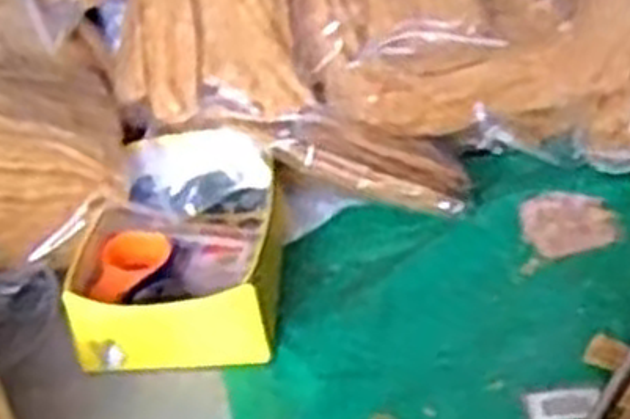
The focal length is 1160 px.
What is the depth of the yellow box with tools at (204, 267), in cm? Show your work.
Edges: (171, 133), (171, 371)
Actual size ≈ 29.1 cm
Size in the image = 371 − 133 = 238 px
Distance = focal length × actual size / size in the image = 1160 × 29.1 / 238 = 141.8 cm
